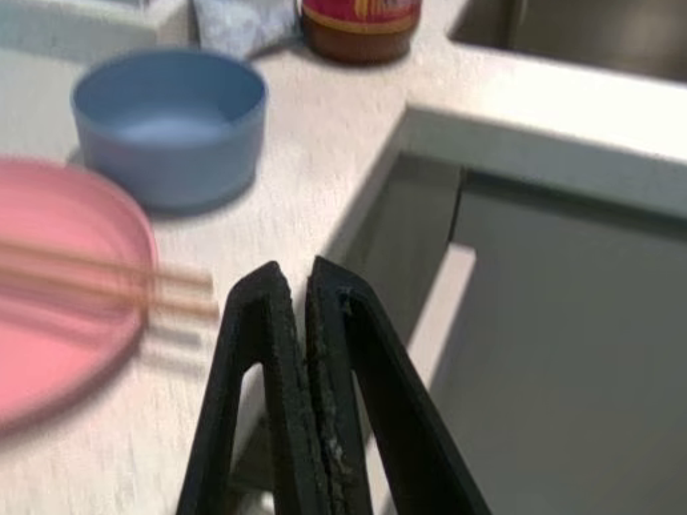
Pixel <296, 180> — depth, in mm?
519
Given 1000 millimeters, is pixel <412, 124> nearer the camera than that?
yes
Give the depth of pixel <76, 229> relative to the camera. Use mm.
448
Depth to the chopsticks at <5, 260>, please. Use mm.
437
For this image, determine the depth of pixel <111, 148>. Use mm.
447
